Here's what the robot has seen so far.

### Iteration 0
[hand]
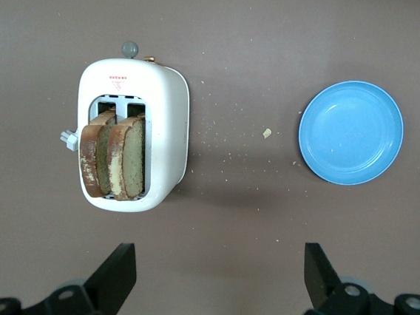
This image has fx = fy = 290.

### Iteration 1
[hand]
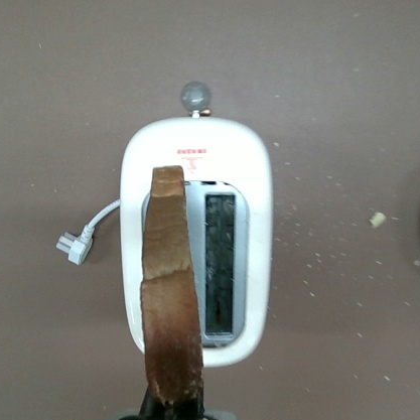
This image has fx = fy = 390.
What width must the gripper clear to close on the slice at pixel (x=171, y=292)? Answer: 0.7 in.
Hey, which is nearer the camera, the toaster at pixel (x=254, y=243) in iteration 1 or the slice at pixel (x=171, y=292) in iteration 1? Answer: The slice.
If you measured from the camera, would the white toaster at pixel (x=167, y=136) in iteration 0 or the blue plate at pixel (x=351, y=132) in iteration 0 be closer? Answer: The white toaster.
